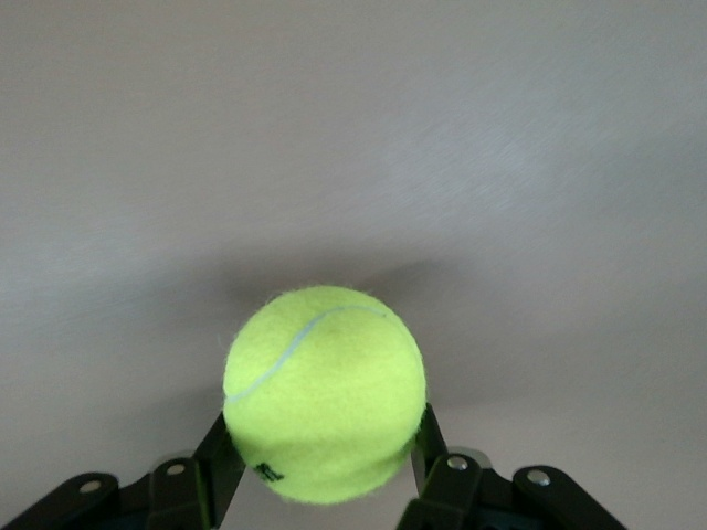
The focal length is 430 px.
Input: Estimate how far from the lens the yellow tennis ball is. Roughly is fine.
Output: It's 12 centimetres away.
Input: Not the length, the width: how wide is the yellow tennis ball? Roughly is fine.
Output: 6 centimetres, roughly.
